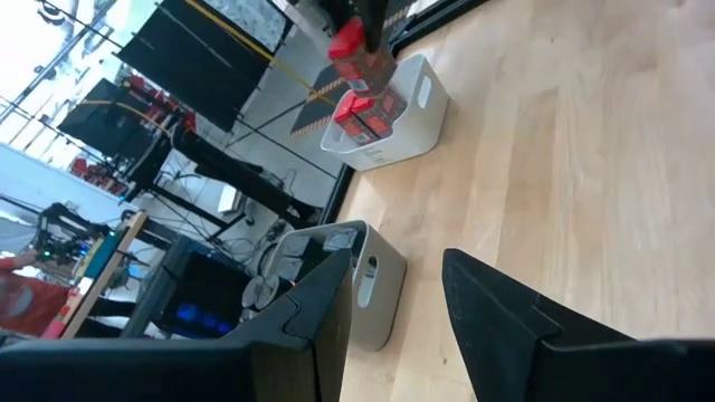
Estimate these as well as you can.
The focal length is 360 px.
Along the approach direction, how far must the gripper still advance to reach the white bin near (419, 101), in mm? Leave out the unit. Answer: 438
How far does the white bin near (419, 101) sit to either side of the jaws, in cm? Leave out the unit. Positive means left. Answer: -7.2
